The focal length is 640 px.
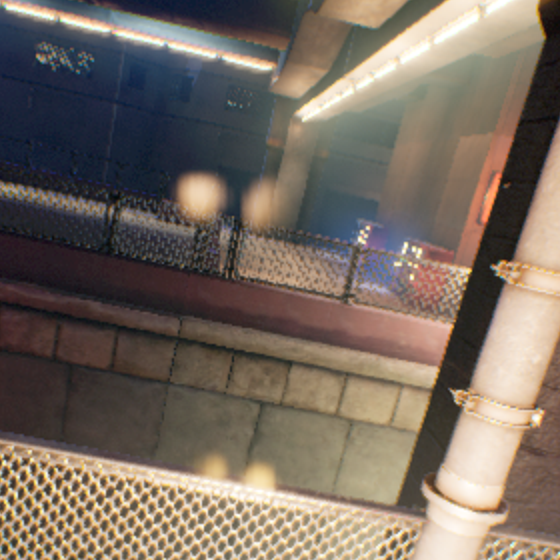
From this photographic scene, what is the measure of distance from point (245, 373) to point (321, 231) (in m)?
36.8

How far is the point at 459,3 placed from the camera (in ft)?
34.8

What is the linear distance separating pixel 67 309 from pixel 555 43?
10108 mm

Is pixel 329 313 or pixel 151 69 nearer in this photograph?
pixel 329 313

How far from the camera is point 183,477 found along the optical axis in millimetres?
2079

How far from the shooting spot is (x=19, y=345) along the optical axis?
1269 cm

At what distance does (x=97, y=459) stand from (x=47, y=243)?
11437mm

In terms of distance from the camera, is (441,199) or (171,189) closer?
(441,199)

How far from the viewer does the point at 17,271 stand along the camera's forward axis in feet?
41.5

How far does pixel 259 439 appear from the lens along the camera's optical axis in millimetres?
13512

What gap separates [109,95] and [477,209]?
29745mm

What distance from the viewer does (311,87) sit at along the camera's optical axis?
2679 centimetres

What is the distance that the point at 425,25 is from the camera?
1218cm

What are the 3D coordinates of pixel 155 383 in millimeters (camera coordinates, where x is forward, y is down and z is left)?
(13113, 2224, 2663)

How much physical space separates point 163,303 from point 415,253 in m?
12.2

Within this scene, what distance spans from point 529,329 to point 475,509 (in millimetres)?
616

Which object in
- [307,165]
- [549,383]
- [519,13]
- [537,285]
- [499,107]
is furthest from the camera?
[307,165]

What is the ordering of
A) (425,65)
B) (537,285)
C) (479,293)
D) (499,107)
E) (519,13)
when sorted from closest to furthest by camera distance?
(537,285) < (479,293) < (519,13) < (425,65) < (499,107)

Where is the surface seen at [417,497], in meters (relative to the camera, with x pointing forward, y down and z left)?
(5.05, 1.77, -1.09)

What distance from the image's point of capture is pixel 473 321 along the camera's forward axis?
4.89 metres

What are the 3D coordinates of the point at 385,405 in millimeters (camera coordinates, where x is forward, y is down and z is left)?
(13594, 2743, -2189)

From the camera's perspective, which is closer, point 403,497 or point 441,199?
point 403,497

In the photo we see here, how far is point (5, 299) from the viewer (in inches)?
486
